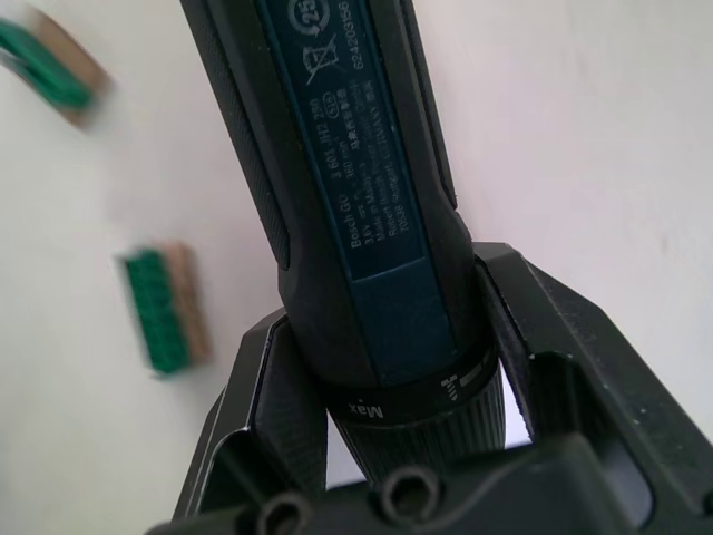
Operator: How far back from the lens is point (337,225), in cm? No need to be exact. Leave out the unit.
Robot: 6
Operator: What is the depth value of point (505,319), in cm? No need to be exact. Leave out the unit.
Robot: 7
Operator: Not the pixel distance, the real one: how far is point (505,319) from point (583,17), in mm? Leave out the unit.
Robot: 100
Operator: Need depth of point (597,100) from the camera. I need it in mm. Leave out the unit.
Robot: 119
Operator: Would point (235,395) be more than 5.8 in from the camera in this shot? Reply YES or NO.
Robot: NO
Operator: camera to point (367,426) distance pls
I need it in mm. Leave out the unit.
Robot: 78
